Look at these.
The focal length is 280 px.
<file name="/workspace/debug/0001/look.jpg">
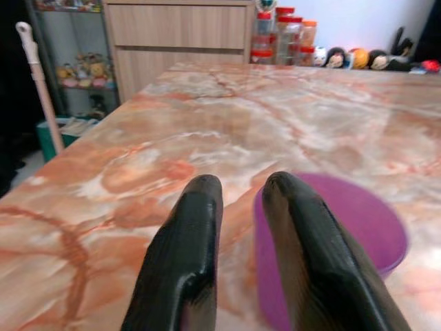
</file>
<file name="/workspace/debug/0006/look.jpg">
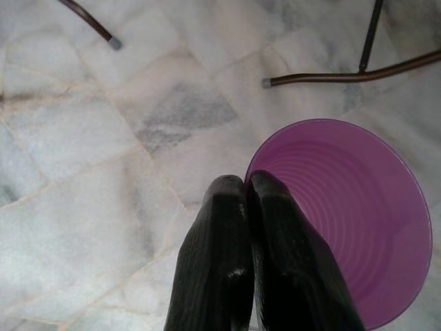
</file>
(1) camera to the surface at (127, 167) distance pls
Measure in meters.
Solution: 0.708
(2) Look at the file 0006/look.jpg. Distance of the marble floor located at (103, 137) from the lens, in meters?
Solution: 0.718
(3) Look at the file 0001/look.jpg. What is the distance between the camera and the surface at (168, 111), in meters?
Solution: 0.501
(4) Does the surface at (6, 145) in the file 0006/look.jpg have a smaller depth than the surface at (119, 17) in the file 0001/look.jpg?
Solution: yes
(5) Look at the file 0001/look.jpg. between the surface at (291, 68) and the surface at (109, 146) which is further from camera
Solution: surface at (291, 68)
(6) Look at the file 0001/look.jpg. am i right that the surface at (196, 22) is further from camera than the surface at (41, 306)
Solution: yes
